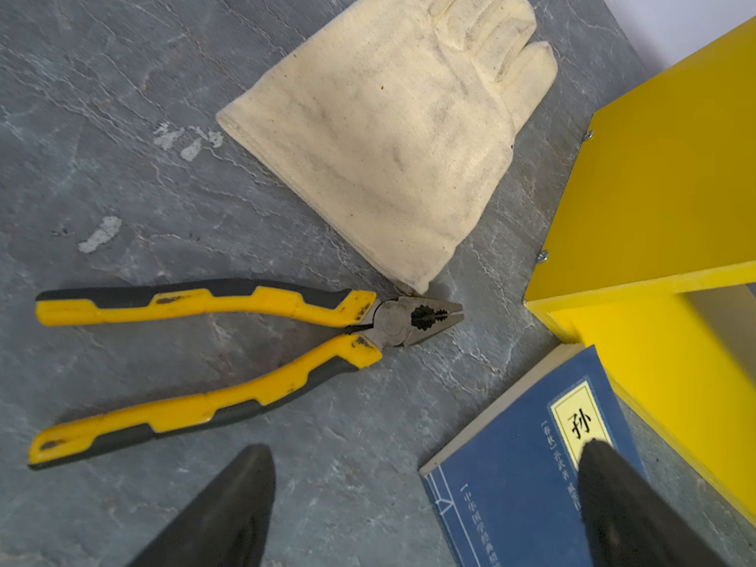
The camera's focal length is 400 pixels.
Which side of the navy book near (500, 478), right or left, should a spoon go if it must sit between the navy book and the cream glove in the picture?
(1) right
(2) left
(2) left
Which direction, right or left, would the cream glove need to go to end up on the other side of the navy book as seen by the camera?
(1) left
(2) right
(2) right
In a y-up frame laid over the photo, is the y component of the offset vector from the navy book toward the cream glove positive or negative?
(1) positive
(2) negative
(1) positive
